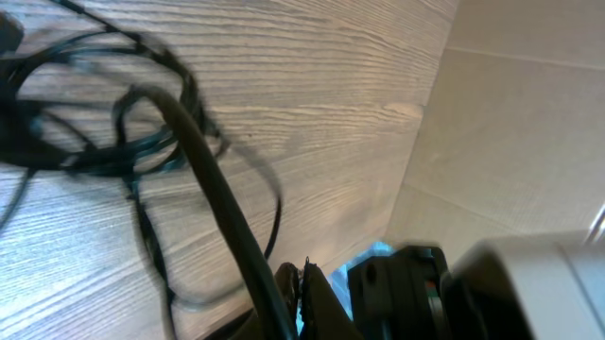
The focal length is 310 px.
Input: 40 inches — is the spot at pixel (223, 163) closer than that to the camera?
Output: yes
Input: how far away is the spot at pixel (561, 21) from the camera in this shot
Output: 24.8 inches
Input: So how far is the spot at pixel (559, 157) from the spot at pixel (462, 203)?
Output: 9.1 inches
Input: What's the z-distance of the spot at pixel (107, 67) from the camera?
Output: 9.7 inches
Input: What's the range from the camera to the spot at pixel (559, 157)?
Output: 26.4 inches
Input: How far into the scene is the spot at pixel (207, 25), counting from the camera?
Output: 11.6 inches
